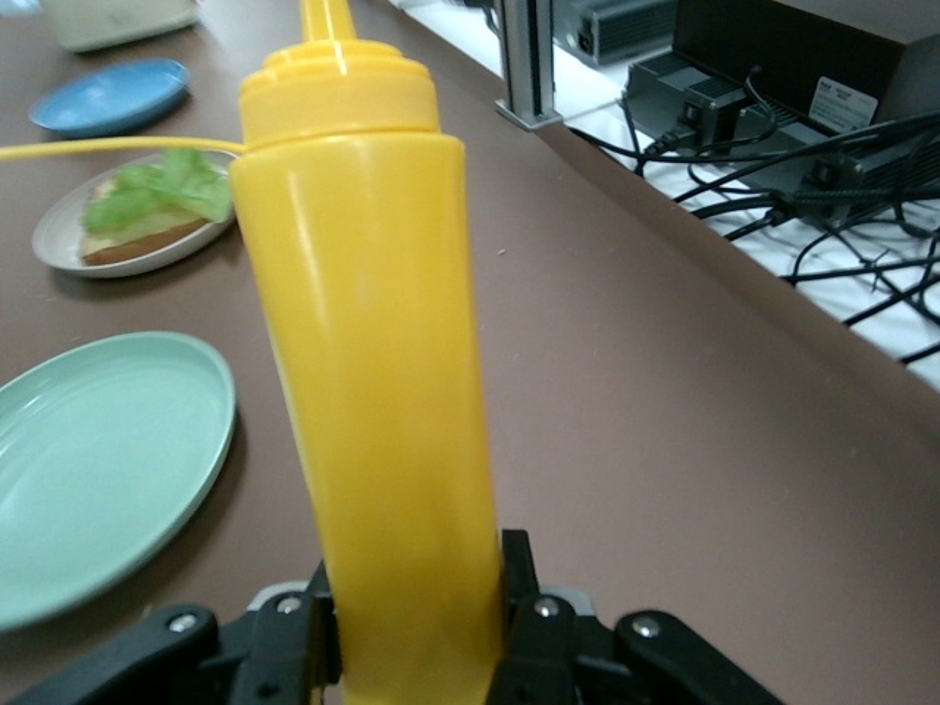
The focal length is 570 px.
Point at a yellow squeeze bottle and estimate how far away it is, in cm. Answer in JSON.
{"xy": [347, 176], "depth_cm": 8.3}
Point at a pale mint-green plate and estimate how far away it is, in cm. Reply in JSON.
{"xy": [115, 429], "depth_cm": 37.0}
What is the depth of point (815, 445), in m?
0.306
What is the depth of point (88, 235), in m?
0.513
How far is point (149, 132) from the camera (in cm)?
71.7
